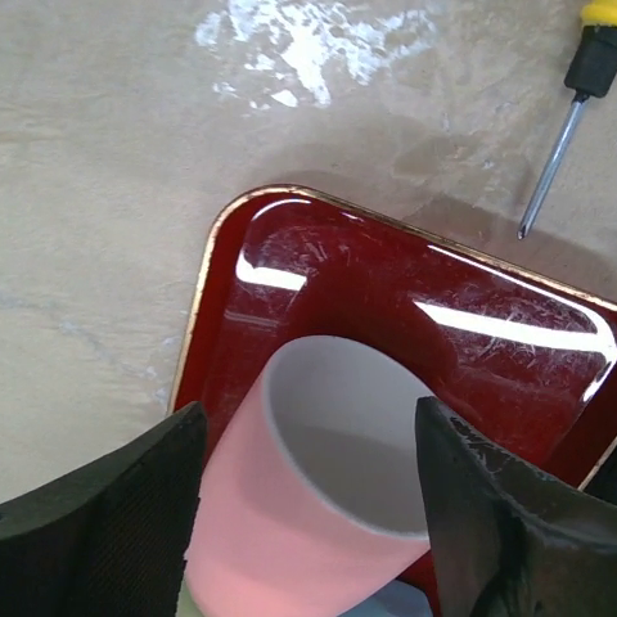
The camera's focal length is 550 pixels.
Taking error as where the robot ended minus where it should be, in image x increasing rightward: if it should be at the yellow screwdriver at x=598, y=44 but ended at the salmon pink mug at x=310, y=517, is the error positive or negative?
negative

If this photo were printed on thin paper and held up to a light, would the salmon pink mug at x=310, y=517 look to the right or left of the yellow screwdriver at x=598, y=44 when seen from the front?
left

